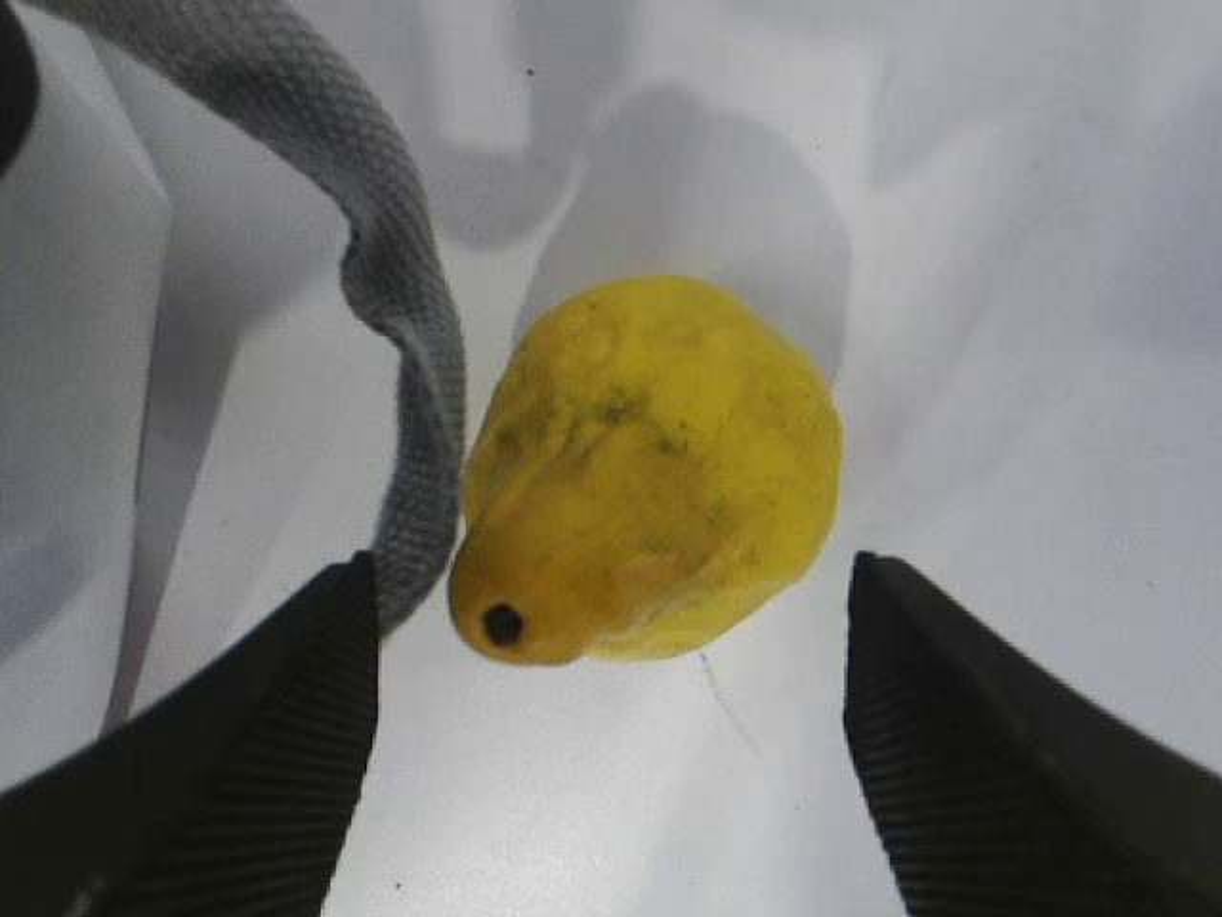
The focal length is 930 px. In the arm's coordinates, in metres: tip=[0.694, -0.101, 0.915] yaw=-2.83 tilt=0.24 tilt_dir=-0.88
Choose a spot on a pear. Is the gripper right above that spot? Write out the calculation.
Pear: pixel (650, 480)
Spot straight below the gripper: (617, 556)
Gap right in the image ≈ 0.004 m
Gap up in the image ≈ 0.009 m
Image right, in the arm's axes = (cos(yaw), sin(yaw)) = (cos(-2.83), sin(-2.83)) = (-0.952, -0.307)
Image up, in the arm's axes = (-sin(yaw), cos(yaw)) = (0.307, -0.952)
Move = gap right × image right + gap up × image up = 0.004 × (-0.952, -0.307) + 0.009 × (0.307, -0.952) = (-0.001, -0.010) m
Goal = tip + move = (0.694, -0.101) + (-0.001, -0.010) = (0.693, -0.111) m
Length of the move = √((-0.001)² + (-0.010)²) = 0.010 m
Lined up (within 0.02 m)? 0.010 < 0.02, so yes
